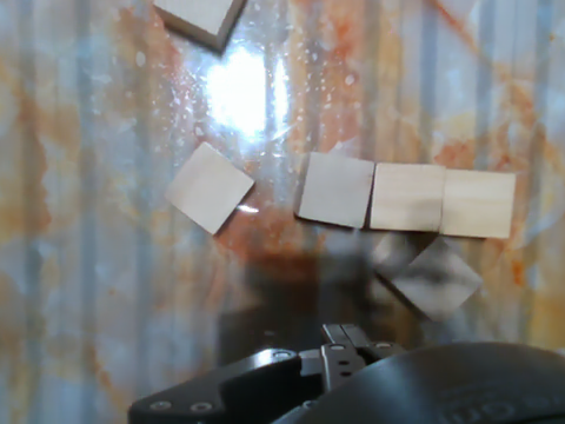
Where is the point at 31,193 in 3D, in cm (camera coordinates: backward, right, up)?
(-42.3, -20.4, 1.5)

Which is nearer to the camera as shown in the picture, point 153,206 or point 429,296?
point 429,296

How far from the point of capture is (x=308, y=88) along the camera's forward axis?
428mm

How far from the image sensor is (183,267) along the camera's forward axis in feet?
1.426

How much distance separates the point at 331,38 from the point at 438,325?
251 mm

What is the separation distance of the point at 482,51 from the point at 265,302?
0.869 feet

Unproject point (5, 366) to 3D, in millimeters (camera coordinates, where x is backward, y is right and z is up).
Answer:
(-430, -230, -128)

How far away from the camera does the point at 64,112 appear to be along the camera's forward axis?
0.419m

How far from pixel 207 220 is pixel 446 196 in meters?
0.174

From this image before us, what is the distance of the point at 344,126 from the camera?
0.432 meters

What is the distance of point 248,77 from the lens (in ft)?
1.394

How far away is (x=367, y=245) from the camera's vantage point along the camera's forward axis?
443 mm

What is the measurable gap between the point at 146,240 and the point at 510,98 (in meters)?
0.314

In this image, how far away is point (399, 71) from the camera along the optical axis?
43.0 cm

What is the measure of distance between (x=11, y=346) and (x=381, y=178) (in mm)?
328

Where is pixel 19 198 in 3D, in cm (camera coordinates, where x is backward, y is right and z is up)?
(-42.3, -21.4, 1.1)

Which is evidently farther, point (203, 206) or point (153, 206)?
point (153, 206)

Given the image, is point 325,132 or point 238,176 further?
point 325,132

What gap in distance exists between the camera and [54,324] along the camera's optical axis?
1.415ft

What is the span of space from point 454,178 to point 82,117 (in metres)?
0.290

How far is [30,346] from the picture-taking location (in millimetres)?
431
